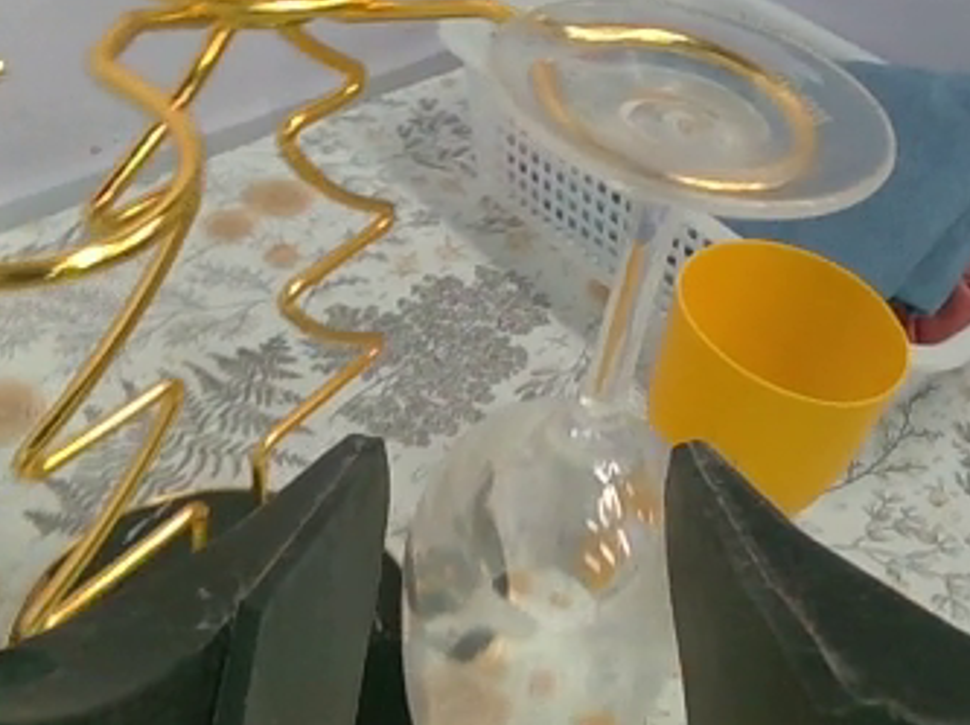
the goblet lateral offset from the gripper axis - right by 2.8 cm
forward gap from the fingertips along the gripper's axis to the goblet - 6.9 cm
